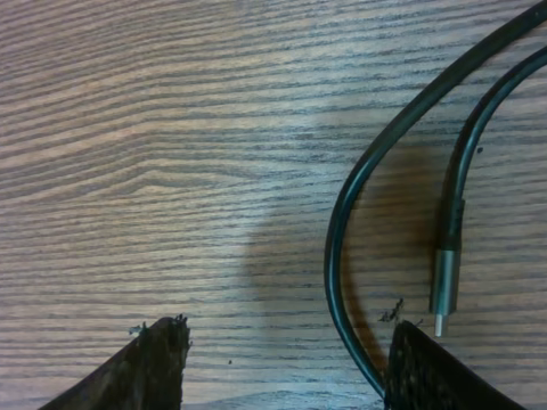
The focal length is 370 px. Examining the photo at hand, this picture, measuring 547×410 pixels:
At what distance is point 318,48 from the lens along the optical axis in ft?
0.40

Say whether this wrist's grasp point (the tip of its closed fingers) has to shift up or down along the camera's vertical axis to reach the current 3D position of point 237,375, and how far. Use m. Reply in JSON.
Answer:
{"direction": "down", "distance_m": 0.031}

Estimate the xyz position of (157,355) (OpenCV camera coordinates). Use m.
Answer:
(-0.023, 0.030, 0.076)

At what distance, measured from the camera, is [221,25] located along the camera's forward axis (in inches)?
5.07

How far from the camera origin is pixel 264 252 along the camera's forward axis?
13.4cm

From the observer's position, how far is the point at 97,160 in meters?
0.15

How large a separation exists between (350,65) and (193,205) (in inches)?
2.92

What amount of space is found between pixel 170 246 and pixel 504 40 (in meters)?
0.13

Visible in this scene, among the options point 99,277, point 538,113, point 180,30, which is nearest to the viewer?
point 538,113

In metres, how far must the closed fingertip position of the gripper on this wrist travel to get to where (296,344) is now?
0.04

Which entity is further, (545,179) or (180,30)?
(180,30)

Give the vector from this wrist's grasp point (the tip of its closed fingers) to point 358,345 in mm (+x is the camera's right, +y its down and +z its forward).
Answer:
(25, 14, 31)

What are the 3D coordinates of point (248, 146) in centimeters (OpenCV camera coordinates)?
(-0.8, -2.1, 13.1)

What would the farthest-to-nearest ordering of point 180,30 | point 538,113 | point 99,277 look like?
point 99,277, point 180,30, point 538,113

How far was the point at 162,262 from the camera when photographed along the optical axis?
145 millimetres

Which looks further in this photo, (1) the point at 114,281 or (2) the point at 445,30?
(1) the point at 114,281

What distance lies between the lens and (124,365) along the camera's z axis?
2.65 inches

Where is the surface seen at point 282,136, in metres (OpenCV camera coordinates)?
(0.003, -0.024, 0.127)

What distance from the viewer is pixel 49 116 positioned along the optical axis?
0.15 metres

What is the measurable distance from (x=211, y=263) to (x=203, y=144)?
44 mm

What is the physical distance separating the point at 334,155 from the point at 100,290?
0.11 meters

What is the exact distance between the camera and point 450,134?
0.11 meters

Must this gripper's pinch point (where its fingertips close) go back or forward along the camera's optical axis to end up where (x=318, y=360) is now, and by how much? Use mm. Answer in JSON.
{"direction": "forward", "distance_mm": 38}

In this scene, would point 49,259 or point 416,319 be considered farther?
point 49,259

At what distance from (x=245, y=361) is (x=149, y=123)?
0.10 m

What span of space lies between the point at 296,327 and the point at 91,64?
4.95 inches

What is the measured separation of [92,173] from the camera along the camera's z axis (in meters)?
0.15
